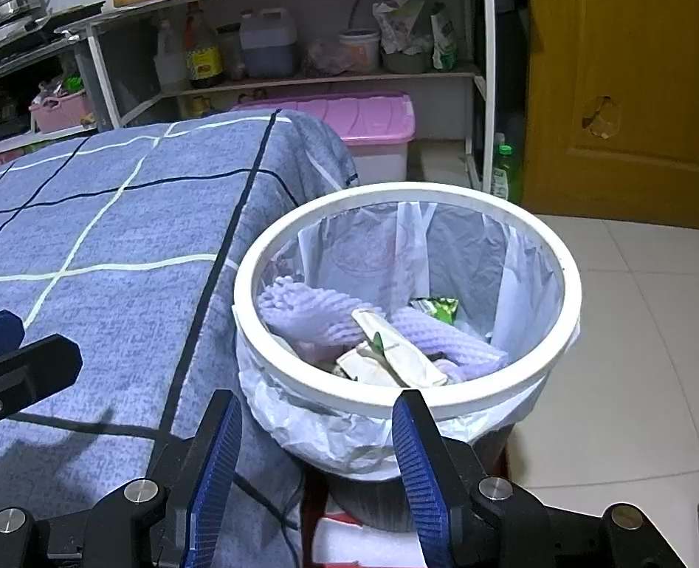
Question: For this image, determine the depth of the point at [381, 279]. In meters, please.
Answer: The depth is 0.427 m.

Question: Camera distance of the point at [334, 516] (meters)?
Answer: I'd say 0.411 m.

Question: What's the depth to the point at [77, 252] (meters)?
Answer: Maybe 0.365 m.

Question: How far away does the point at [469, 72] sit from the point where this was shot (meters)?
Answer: About 1.158 m from the camera.

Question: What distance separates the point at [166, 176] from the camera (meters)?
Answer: Around 0.467 m.

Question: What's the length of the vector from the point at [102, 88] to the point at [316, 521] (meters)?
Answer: My estimate is 1.169 m.

